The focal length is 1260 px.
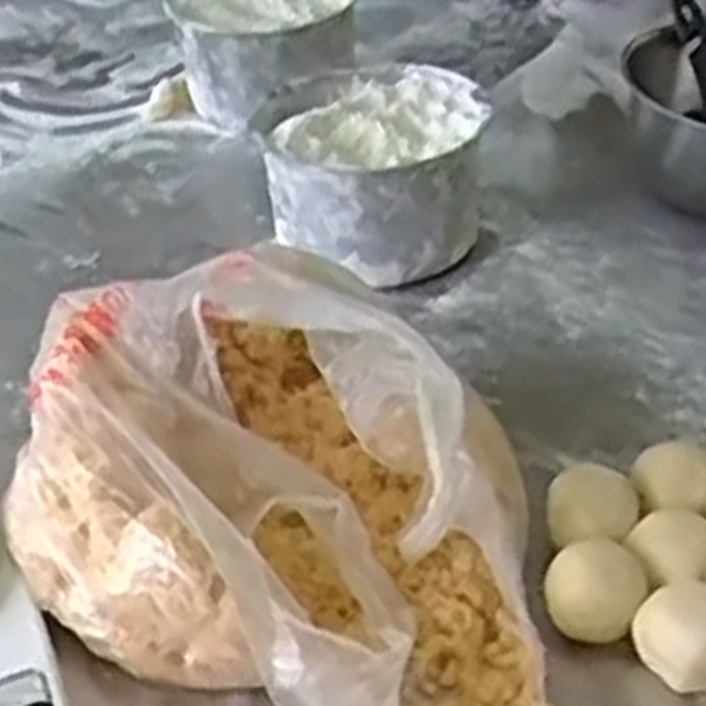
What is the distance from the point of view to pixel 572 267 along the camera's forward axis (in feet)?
2.667

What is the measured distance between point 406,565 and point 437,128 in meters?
0.343

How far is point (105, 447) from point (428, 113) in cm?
38.0

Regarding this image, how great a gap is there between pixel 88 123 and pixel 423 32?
328 mm

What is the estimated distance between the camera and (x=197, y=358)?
57.3 cm

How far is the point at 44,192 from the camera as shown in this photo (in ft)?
3.012

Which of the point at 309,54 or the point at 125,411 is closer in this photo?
the point at 125,411

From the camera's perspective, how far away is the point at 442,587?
56.5 centimetres

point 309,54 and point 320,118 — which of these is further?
point 309,54

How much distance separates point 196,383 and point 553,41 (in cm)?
68.4

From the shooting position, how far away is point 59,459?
568 mm

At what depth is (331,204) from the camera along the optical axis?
77.3 cm

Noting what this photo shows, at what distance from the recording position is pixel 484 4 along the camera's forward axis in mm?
1223

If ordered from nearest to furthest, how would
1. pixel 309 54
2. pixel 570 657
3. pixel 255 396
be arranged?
pixel 570 657 < pixel 255 396 < pixel 309 54

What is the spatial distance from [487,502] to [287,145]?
0.322 meters

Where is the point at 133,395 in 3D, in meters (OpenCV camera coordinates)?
(-0.100, 0.019, 0.573)

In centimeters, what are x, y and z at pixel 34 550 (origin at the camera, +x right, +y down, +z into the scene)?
(-14.3, 8.8, 56.7)

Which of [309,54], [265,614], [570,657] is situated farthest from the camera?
[309,54]

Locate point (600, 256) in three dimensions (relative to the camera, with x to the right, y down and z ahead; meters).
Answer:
(0.161, -0.062, 0.817)

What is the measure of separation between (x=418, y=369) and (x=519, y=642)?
0.410 ft

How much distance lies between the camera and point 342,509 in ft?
1.798

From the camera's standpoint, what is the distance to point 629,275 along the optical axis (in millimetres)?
803

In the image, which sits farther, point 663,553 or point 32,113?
point 32,113
